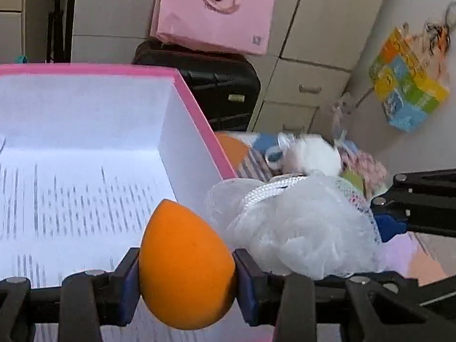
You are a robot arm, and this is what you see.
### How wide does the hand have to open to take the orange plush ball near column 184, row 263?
I'd estimate 3.5 cm.

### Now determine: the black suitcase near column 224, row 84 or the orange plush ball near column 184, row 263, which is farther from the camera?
The farther one is the black suitcase.

